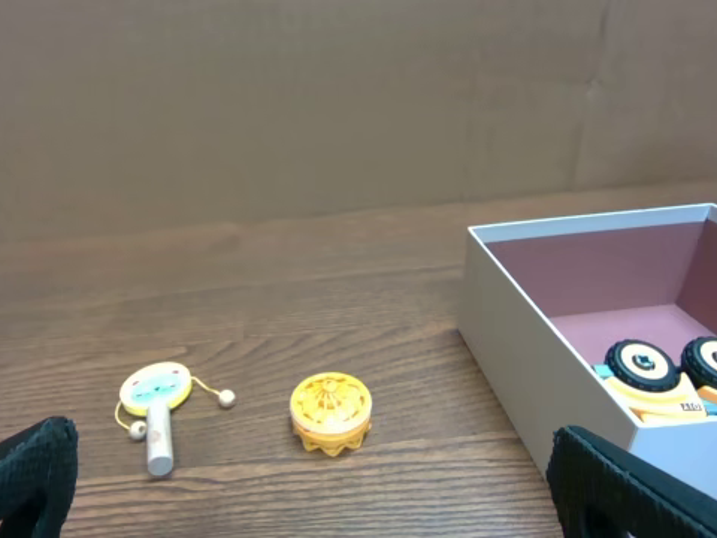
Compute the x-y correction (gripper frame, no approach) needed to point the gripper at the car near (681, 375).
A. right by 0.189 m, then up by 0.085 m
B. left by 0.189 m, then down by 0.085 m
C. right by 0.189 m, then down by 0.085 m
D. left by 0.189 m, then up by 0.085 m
C. right by 0.189 m, then down by 0.085 m
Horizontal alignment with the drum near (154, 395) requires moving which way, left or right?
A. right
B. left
B. left
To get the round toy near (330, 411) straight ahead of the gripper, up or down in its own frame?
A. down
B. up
A. down
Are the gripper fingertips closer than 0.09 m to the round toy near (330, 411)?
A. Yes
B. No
B. No
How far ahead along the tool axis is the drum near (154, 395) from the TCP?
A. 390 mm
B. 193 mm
B. 193 mm
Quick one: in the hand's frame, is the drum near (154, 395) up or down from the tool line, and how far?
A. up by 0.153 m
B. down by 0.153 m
B. down by 0.153 m
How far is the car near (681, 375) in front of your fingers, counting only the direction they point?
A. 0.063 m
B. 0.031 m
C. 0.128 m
C. 0.128 m
